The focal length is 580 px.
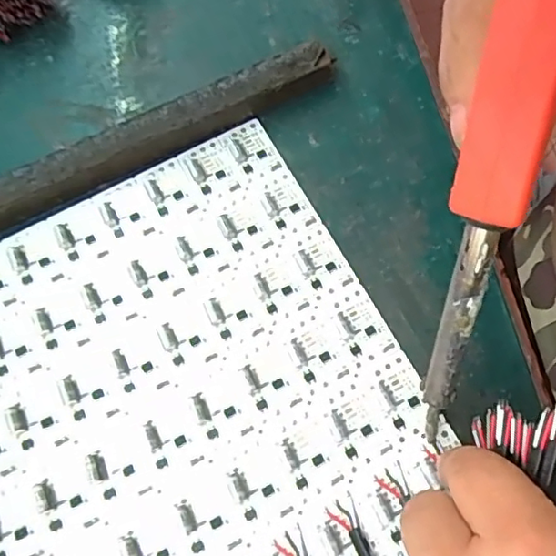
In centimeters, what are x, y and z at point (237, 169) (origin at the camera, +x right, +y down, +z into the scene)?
(-2.0, -6.1, 33.2)

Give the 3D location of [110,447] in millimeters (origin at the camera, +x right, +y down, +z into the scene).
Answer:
(-75, 78, 291)

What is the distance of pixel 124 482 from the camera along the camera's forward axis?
28.4cm

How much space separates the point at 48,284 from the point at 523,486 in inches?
10.02

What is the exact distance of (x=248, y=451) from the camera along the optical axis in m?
0.277

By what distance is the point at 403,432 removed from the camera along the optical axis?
0.871ft

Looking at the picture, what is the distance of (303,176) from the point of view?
0.326 meters

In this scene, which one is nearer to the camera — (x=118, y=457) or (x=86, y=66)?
(x=118, y=457)

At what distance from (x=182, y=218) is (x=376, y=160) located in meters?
0.111

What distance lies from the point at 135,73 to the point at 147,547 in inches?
10.57

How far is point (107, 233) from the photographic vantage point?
0.333 metres

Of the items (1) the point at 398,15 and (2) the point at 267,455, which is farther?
(1) the point at 398,15

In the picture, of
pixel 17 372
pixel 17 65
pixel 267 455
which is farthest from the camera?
pixel 17 65

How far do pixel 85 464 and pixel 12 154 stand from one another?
0.193 meters

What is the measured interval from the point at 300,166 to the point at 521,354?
0.512ft

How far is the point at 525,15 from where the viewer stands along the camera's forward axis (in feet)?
0.551

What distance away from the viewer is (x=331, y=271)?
30.2 cm

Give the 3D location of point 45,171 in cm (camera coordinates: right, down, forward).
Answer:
(-12.2, -5.9, 33.9)

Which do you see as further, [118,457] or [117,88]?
[117,88]

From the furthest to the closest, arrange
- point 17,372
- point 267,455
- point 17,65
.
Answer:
1. point 17,65
2. point 17,372
3. point 267,455

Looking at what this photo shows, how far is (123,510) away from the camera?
0.280 m

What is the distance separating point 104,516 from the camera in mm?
280

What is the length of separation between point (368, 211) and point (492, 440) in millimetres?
140
